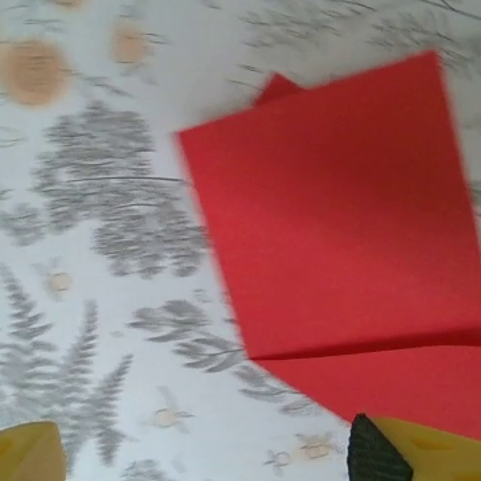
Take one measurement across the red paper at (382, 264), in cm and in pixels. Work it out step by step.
Actual span ≈ 9.7 cm
Opposite edges: (231, 300), (477, 243)
Span in the image = √((477 − 231)² + (300 − 243)²) = 253 px
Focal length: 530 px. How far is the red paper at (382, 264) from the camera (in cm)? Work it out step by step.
Depth = focal length × actual span ÷ span in the image = 530 × 9.7 ÷ 253 = 20.3 cm
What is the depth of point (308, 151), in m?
0.200
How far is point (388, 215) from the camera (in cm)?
19.9
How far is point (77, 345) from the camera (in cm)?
22.7
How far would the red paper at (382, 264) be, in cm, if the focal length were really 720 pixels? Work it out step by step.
Depth = focal length × actual span ÷ span in the image = 720 × 9.7 ÷ 253 = 27.6 cm
